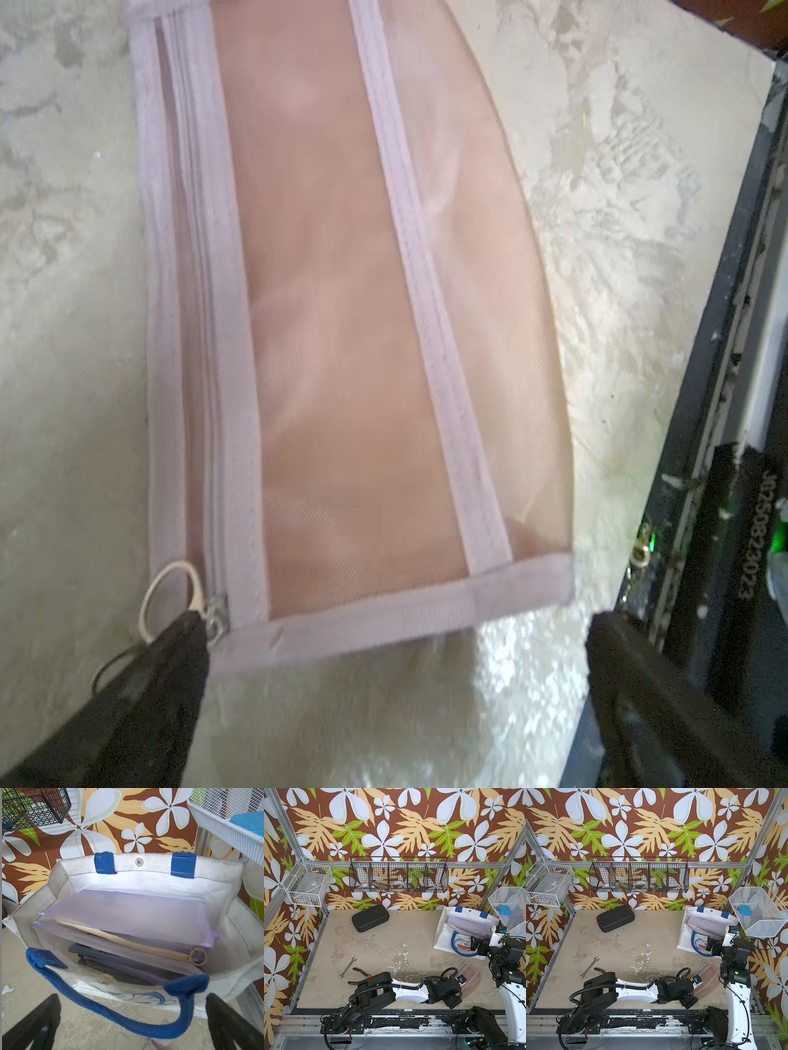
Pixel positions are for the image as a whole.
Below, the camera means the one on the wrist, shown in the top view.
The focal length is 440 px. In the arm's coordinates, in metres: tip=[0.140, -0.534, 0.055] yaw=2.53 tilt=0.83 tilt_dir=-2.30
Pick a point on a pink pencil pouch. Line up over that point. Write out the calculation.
Pink pencil pouch: pixel (351, 306)
Going straight down, the gripper lands at: (397, 637)
Offset right in the picture ≈ -0.012 m
Offset up in the picture ≈ 0.085 m
Picture right, in the arm's axes = (cos(yaw), sin(yaw)) = (cos(2.53), sin(2.53)) = (-0.819, 0.574)
Picture up, in the arm's axes = (-sin(yaw), cos(yaw)) = (-0.574, -0.819)
Move = offset right * picture right + offset up * picture up = -0.012 * (-0.819, 0.574) + 0.085 * (-0.574, -0.819) = (-0.039, -0.077) m
New position = tip + move = (0.140, -0.534) + (-0.039, -0.077) = (0.101, -0.611) m
Length of the move = sqrt((-0.039)^2 + (-0.077)^2) = 0.086 m
Already lined up (within 0.02 m)? 0.086 >= 0.02, so no
